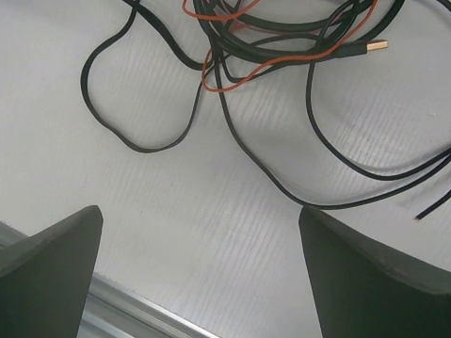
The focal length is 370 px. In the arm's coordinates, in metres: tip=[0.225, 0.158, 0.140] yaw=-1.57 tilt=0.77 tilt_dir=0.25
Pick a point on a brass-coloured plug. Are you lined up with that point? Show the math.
Brass-coloured plug: at (376, 44)
Where the gripper would land, going straight down: (242, 170)
Gap right in the picture ≈ 0.087 m
Gap up in the picture ≈ 0.085 m
Picture right, in the arm's axes = (cos(yaw), sin(yaw)) = (cos(-1.57), sin(-1.57)) = (0.001, -1.000)
Picture up, in the arm's axes = (-sin(yaw), cos(yaw)) = (1.000, 0.001)
Move = gap right × picture right + gap up × picture up = 0.087 × (0.001, -1.000) + 0.085 × (1.000, 0.001) = (0.085, -0.087) m
New position = tip + move = (0.225, 0.158) + (0.085, -0.087) = (0.310, 0.071) m
Distance to move = √(0.085² + (-0.087)²) = 0.122 m
Lined up (within 0.02 m)? 0.122 ≥ 0.02, so no
